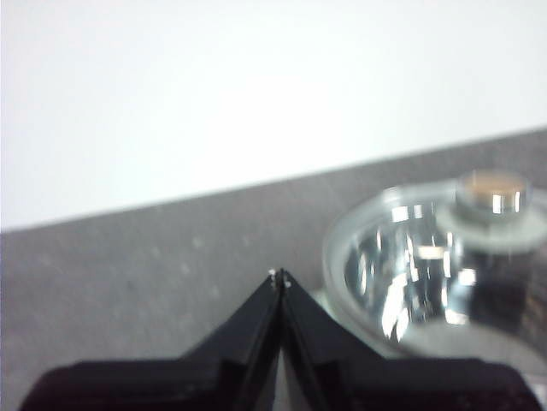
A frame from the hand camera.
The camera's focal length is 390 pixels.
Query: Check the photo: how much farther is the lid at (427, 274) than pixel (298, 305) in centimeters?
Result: 27.4 cm
